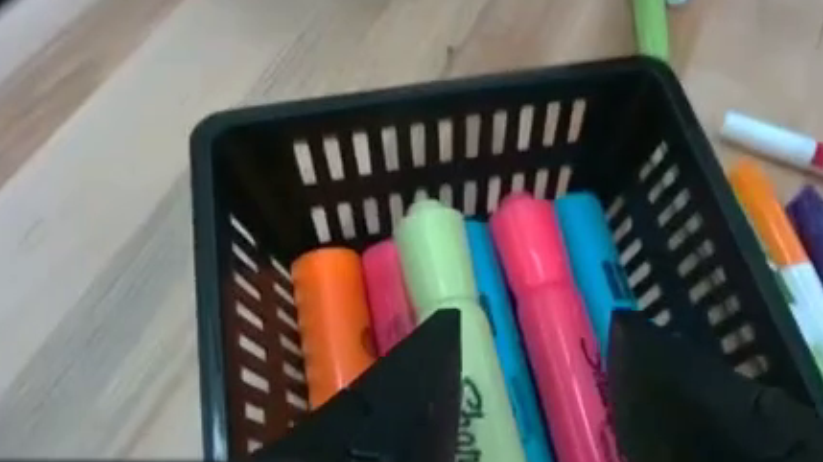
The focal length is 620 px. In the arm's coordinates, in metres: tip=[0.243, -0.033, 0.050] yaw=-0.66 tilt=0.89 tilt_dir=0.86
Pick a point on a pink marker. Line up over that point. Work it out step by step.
Pink marker: pixel (561, 338)
Where the gripper would land: (517, 397)
Offset right in the picture ≈ 0.010 m
Offset up in the picture ≈ 0.013 m
Picture right, in the arm's axes = (cos(yaw), sin(yaw)) = (cos(-0.66), sin(-0.66)) = (0.790, -0.613)
Picture up, in the arm's axes = (-sin(yaw), cos(yaw)) = (0.613, 0.790)
Move = offset right × picture right + offset up × picture up = 0.010 × (0.790, -0.613) + 0.013 × (0.613, 0.790) = (0.016, 0.004) m
New position = tip + move = (0.243, -0.033) + (0.016, 0.004) = (0.259, -0.029) m
Distance to move = √(0.016² + 0.004²) = 0.016 m
Lined up to begin with (within 0.02 m)? 0.016 < 0.02, so yes
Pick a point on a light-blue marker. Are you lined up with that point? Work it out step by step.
Light-blue marker: pixel (488, 275)
Where the gripper would land: (517, 397)
Offset right in the picture ≈ -0.006 m
Offset up in the picture ≈ 0.031 m
Picture right, in the arm's axes = (cos(yaw), sin(yaw)) = (cos(-0.66), sin(-0.66)) = (0.790, -0.613)
Picture up, in the arm's axes = (-sin(yaw), cos(yaw)) = (0.613, 0.790)
Move = offset right × picture right + offset up × picture up = -0.006 × (0.790, -0.613) + 0.031 × (0.613, 0.790) = (0.014, 0.028) m
New position = tip + move = (0.243, -0.033) + (0.014, 0.028) = (0.257, -0.005) m
Distance to move = √(0.014² + 0.028²) = 0.031 m
Lined up (within 0.02 m)? 0.031 ≥ 0.02, so no
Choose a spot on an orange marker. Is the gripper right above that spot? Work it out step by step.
Orange marker: pixel (327, 271)
Where the gripper would land: (517, 397)
Offset right in the picture ≈ -0.046 m
Offset up in the picture ≈ 0.031 m
Picture right, in the arm's axes = (cos(yaw), sin(yaw)) = (cos(-0.66), sin(-0.66)) = (0.790, -0.613)
Picture up, in the arm's axes = (-sin(yaw), cos(yaw)) = (0.613, 0.790)
Move = offset right × picture right + offset up × picture up = -0.046 × (0.790, -0.613) + 0.031 × (0.613, 0.790) = (-0.017, 0.053) m
New position = tip + move = (0.243, -0.033) + (-0.017, 0.053) = (0.226, 0.020) m
Distance to move = √((-0.017)² + 0.053²) = 0.056 m
Lined up (within 0.02 m)? 0.056 ≥ 0.02, so no
